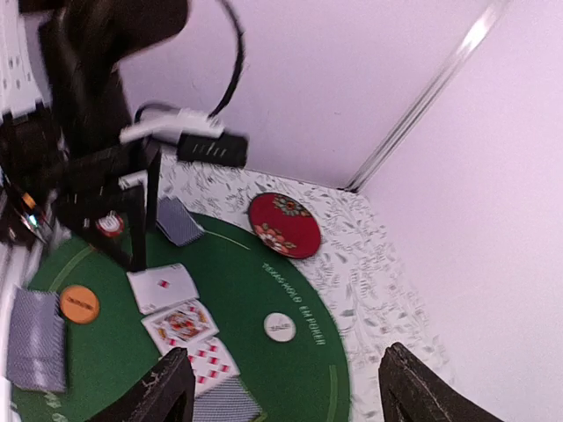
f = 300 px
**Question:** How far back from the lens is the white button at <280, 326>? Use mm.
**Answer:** 423 millimeters

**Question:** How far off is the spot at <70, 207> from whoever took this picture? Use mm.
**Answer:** 158 millimeters

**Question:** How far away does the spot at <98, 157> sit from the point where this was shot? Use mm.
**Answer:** 159 millimeters

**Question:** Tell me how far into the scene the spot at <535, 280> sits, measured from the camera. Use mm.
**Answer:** 421 millimeters

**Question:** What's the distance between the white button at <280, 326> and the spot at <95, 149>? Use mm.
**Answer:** 353 millimeters

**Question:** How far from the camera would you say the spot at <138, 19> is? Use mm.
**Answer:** 116 millimeters

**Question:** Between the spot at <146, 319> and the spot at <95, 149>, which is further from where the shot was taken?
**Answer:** the spot at <146, 319>

